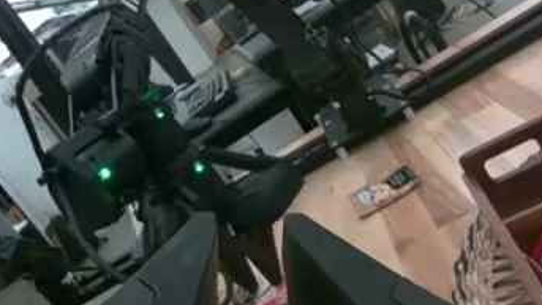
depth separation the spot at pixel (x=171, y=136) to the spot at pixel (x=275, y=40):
254 millimeters.
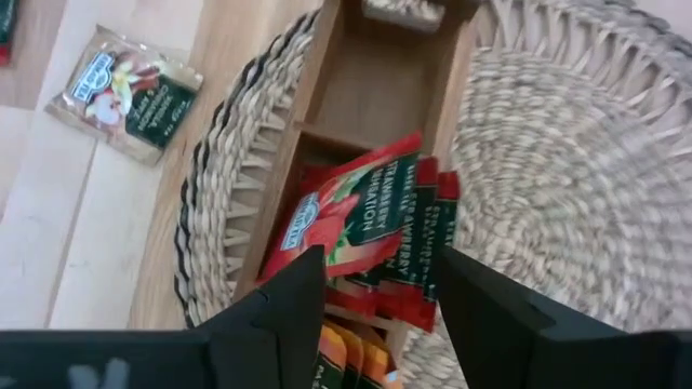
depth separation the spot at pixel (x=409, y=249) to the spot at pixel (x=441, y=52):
48 millimeters.
